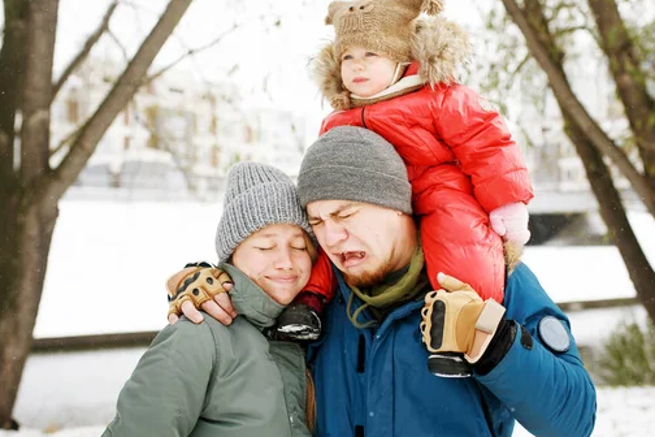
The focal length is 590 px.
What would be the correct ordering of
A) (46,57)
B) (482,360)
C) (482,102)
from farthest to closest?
(46,57) > (482,102) > (482,360)

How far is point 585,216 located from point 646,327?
878mm

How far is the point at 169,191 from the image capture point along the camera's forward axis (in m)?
4.07

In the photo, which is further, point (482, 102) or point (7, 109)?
point (7, 109)

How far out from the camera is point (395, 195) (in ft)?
4.42

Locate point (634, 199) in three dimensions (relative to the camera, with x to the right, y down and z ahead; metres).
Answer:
(2.13, -0.13, 4.04)

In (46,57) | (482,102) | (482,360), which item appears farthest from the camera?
(46,57)

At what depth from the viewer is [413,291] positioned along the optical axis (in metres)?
1.35

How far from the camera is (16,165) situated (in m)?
3.39

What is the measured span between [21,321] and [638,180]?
3752mm

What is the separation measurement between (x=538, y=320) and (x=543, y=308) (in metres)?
0.04

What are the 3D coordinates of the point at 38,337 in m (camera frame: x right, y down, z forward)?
(-1.71, 0.70, 3.58)

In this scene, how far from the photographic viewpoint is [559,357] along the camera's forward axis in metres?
1.23

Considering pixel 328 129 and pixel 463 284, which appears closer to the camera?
pixel 463 284

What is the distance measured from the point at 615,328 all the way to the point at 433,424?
11.2ft

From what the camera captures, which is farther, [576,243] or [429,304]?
[576,243]

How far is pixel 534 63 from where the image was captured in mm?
4177

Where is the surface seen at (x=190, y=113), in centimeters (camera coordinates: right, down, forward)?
(-92, -70, 401)

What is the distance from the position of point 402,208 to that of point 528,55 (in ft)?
10.5

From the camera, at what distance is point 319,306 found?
1.39 m

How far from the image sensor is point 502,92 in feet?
13.4

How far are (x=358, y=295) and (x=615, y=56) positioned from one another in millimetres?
3213

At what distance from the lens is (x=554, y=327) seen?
1244 millimetres
